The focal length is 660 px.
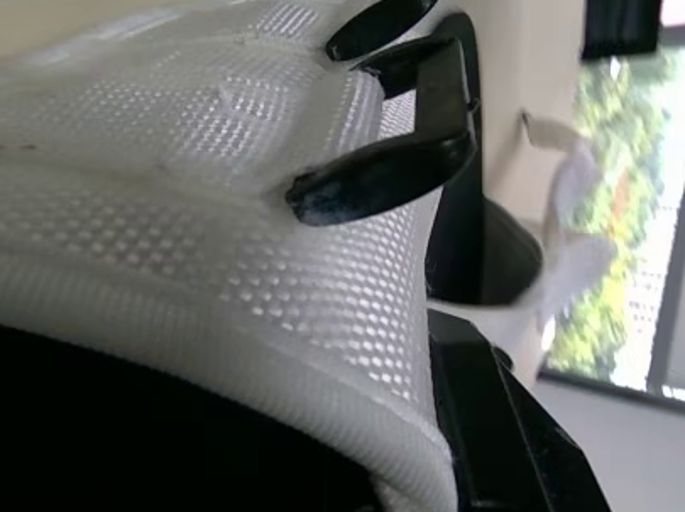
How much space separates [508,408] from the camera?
0.218 ft

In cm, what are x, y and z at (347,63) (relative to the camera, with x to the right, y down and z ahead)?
(0.1, -2.6, 9.0)

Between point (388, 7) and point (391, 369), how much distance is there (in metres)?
0.059

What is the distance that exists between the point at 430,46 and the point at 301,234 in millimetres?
33

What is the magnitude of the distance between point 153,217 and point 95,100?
0.080 feet

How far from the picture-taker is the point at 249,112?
7.5 centimetres

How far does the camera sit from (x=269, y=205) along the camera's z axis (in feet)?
0.204

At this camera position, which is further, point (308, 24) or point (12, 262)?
point (308, 24)

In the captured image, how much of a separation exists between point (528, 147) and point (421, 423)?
19.42 inches

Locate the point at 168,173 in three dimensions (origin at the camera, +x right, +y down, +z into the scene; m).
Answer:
(-0.017, -0.008, 0.063)

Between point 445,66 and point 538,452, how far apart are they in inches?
1.64

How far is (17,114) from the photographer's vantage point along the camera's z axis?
0.232ft

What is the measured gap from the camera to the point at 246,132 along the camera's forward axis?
0.235ft

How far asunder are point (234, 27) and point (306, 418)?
0.233 feet

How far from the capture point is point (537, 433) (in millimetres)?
65

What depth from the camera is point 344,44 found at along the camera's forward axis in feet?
0.301

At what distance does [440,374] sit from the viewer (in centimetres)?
7.1

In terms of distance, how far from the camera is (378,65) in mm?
86

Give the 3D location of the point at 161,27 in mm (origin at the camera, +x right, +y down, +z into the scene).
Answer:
(-29, -37, 108)

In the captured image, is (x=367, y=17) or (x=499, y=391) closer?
(x=499, y=391)

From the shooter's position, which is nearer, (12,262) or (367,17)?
(12,262)
